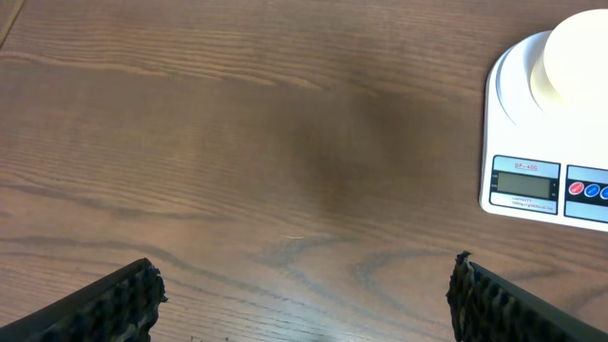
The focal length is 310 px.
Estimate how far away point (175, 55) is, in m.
0.443
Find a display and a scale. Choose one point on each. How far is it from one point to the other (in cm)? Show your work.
Display: at (518, 184), depth: about 32.4 cm
Scale: at (545, 128), depth: about 32.8 cm
Gap in the image plane: about 6.8 cm
Depth gap = 32.8 - 32.4 = 0.4 cm
Straight-line distance = sqrt(gap in the image plane^2 + depth gap^2) = sqrt(6.8^2 + 0.4^2) = 6.8 cm
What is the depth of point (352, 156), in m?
0.372
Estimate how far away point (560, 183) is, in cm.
31.9
